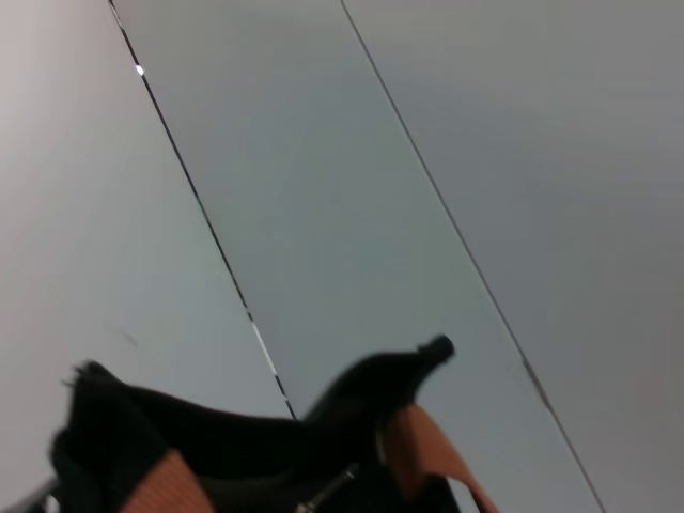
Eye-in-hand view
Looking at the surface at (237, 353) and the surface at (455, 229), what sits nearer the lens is the surface at (455, 229).
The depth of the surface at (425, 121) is 63.6 cm.
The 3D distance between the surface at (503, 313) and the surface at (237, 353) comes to 43.4 cm.
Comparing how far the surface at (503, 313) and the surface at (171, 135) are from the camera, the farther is the surface at (171, 135).
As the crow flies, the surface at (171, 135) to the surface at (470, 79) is 56.0 cm.
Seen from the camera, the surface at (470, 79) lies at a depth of 58.8 cm.
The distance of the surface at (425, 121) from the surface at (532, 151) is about 12.1 cm.
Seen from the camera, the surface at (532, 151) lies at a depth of 55.8 cm.
